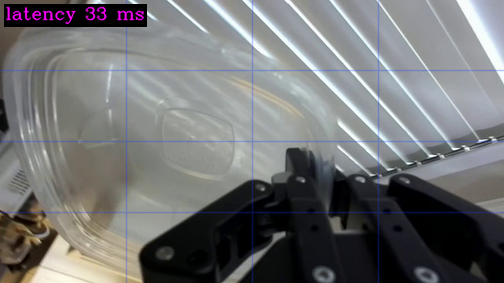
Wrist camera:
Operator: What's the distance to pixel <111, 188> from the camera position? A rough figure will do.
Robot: 231 millimetres.
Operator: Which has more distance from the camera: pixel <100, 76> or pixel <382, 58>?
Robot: That would be pixel <382, 58>.
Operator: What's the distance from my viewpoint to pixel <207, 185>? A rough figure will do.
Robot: Estimated at 236 millimetres.
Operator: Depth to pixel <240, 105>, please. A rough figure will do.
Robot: Roughly 200 millimetres.
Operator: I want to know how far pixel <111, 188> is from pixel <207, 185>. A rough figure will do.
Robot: Somewhere around 76 millimetres.
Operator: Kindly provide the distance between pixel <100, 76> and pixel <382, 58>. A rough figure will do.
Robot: Roughly 715 millimetres in a straight line.
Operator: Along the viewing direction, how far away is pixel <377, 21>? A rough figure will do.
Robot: It's 673 millimetres away.
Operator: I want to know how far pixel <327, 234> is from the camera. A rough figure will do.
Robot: Somewhere near 86 millimetres.
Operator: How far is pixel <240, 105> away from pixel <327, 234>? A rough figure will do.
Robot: I get 130 millimetres.
